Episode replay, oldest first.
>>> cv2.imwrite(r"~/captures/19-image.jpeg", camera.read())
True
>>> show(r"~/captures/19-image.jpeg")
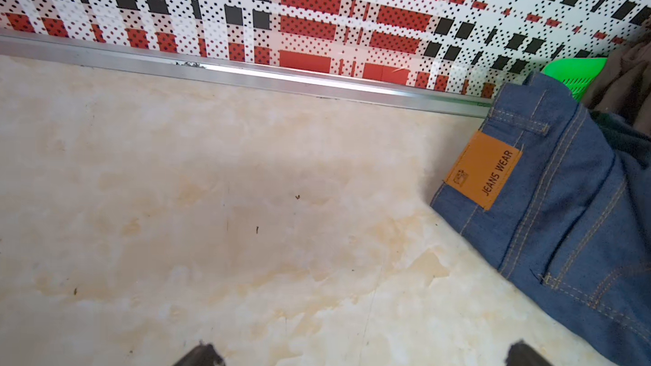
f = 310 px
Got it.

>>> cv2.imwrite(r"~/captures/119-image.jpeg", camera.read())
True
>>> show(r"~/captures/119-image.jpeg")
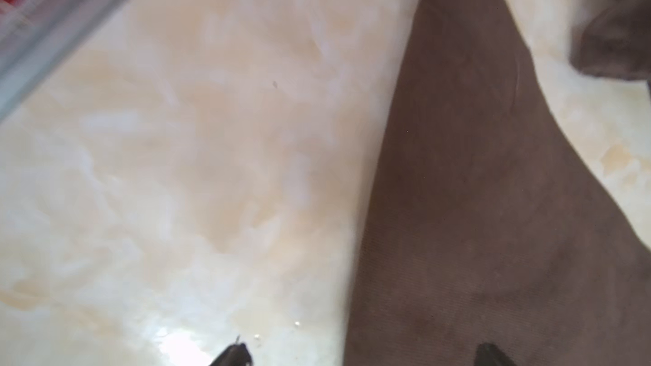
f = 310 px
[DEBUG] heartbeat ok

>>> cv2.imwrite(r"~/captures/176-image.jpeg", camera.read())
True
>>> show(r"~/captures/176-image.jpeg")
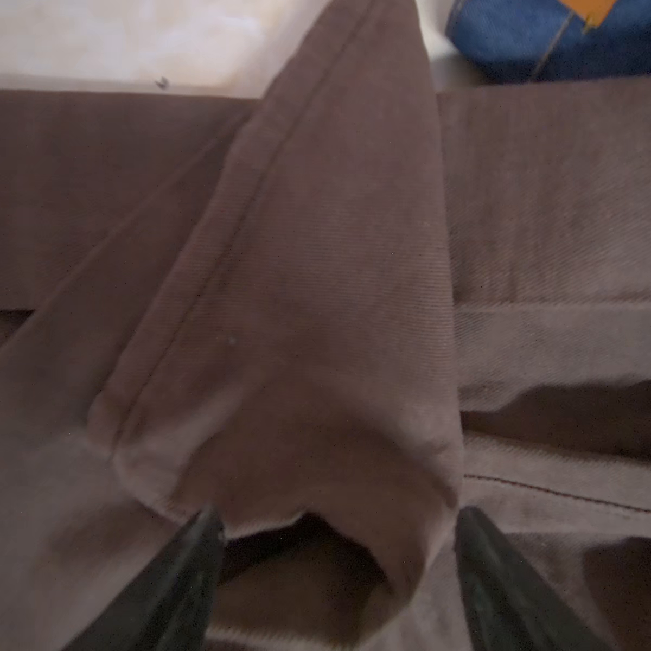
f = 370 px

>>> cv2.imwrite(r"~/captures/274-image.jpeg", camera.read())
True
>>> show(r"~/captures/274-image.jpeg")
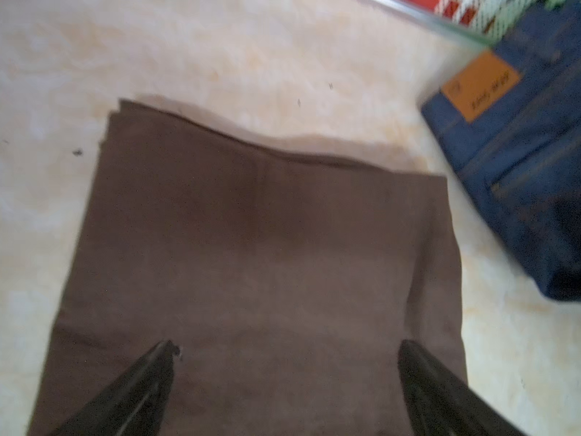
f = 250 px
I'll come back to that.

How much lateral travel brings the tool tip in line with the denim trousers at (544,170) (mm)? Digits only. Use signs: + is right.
+284

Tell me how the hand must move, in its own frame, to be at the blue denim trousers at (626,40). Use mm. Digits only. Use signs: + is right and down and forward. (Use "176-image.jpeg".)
+107, -114, +102

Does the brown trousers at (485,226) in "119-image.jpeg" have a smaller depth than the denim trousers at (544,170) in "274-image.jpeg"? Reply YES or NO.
YES

